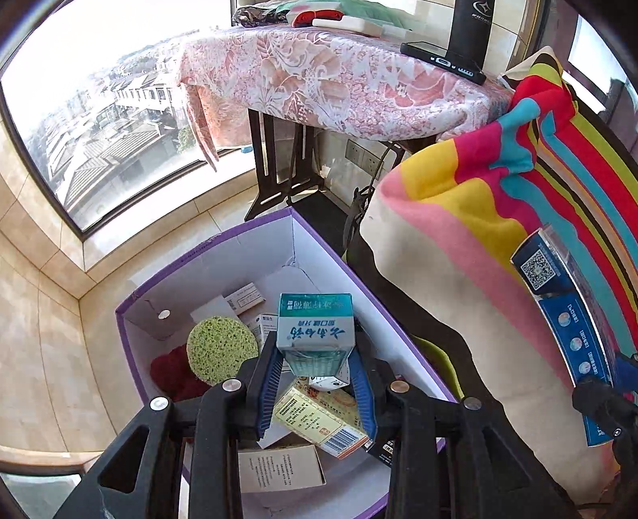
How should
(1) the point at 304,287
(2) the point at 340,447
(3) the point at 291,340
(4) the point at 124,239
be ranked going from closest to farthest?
(3) the point at 291,340
(2) the point at 340,447
(1) the point at 304,287
(4) the point at 124,239

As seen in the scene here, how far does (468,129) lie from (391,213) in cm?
8.4

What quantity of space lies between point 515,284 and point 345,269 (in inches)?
5.56

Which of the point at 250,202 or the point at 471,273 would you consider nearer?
the point at 471,273

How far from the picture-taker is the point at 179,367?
0.221 metres

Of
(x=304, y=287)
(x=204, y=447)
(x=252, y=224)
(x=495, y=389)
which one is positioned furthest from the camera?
(x=304, y=287)

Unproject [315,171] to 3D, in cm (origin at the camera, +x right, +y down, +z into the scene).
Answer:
(-1.4, -35.5, 95.8)

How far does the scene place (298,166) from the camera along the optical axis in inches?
34.02

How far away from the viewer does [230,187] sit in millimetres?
980

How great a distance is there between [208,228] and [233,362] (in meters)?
0.817

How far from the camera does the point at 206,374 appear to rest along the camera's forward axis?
0.215 m

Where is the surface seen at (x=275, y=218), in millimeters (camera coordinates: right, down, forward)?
(-46, -44, 259)

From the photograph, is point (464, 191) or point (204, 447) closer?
point (204, 447)

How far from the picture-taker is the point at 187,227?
0.928 metres

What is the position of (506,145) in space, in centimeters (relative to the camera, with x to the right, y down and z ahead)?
(12.7, -8.0, 12.0)

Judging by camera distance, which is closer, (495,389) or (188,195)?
(495,389)

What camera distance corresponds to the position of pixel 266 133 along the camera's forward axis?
0.661 meters

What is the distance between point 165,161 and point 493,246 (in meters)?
1.194

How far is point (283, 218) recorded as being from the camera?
0.262 m

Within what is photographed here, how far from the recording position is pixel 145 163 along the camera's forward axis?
83.3 cm

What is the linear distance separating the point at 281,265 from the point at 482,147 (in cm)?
27.0

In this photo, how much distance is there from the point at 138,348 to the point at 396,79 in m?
0.359

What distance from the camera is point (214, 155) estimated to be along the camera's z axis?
766 mm
